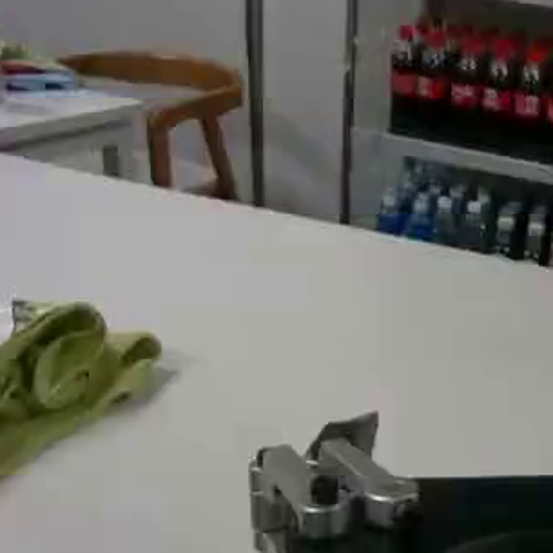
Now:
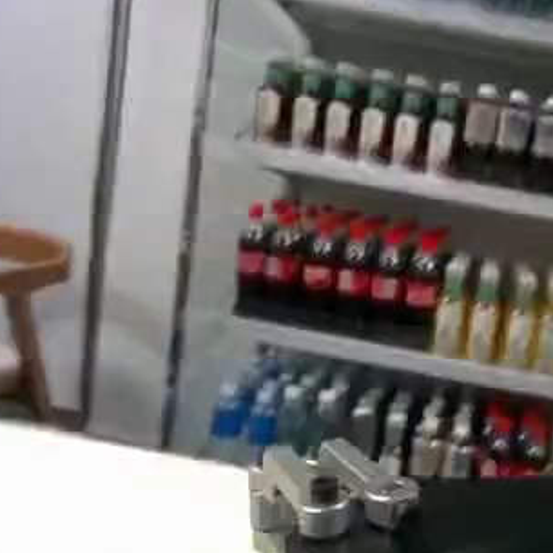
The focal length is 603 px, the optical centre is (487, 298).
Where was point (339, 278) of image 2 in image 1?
[484, 95]
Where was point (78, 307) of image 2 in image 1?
[247, 129]
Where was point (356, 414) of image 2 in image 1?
[499, 222]
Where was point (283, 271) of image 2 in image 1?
[433, 89]
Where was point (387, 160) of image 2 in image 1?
out of view
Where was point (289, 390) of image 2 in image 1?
[440, 201]
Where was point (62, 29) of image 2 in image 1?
out of view
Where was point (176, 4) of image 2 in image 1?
out of view
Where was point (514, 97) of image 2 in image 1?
out of view
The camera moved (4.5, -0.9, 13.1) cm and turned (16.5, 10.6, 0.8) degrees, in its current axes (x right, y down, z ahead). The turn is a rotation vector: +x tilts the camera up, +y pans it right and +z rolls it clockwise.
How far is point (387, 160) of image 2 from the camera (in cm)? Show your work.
Same point in image 1: out of view, so can't triangulate
Depth ≈ 125.3 cm
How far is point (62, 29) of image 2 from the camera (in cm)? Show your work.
Same point in image 1: out of view, so can't triangulate
Depth ≈ 177.1 cm
